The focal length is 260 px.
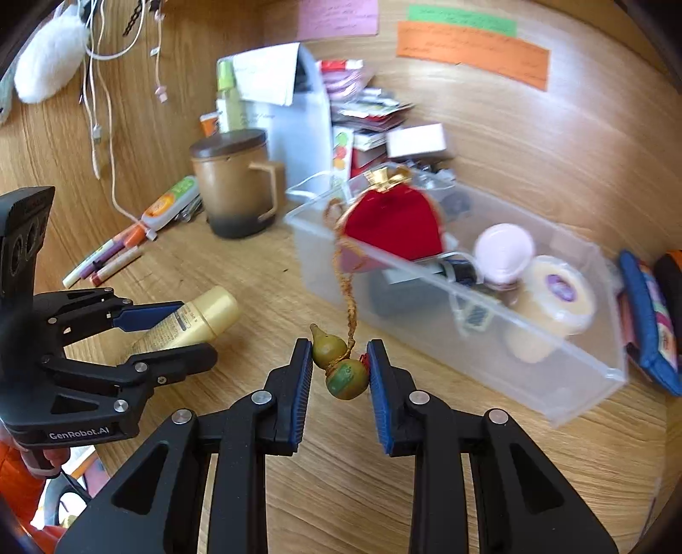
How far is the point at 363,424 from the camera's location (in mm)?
149

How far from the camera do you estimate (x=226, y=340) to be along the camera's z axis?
0.637ft

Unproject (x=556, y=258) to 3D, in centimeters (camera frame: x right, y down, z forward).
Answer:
(17.5, -2.0, 15.5)

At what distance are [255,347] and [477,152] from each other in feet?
1.163

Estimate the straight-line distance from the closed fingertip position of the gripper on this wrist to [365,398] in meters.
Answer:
0.055

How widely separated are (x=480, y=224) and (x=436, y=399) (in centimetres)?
22.9

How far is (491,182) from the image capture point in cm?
30.2

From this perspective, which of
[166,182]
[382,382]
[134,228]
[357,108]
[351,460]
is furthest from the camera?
[166,182]

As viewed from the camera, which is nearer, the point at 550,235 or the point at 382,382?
the point at 382,382

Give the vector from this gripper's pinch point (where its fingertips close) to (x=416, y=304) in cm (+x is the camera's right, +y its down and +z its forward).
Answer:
(4.8, -2.3, 2.8)

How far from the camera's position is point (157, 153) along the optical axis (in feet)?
0.968

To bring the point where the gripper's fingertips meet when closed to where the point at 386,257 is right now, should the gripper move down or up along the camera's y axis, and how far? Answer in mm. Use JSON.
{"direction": "up", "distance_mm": 51}

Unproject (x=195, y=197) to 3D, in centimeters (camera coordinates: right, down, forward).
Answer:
(-21.0, -12.8, 33.7)

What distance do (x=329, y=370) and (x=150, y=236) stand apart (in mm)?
331

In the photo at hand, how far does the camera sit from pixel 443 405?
7.1cm

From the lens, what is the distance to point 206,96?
30.9 centimetres

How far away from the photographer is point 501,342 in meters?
0.128

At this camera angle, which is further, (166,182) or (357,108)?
(166,182)

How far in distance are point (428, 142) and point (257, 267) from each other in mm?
237

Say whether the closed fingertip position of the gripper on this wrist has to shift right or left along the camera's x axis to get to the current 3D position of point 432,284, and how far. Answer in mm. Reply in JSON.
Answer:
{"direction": "right", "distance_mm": 51}

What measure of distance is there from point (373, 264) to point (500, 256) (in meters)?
0.131

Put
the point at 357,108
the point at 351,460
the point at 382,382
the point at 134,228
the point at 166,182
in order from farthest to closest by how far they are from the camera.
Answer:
1. the point at 166,182
2. the point at 134,228
3. the point at 357,108
4. the point at 351,460
5. the point at 382,382

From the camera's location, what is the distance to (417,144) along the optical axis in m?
0.270

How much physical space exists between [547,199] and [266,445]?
1.312 ft

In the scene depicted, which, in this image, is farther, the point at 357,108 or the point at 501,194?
the point at 501,194

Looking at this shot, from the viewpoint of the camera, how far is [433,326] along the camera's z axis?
6.28 inches

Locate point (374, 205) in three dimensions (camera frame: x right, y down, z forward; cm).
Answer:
(3.0, -6.0, 19.6)
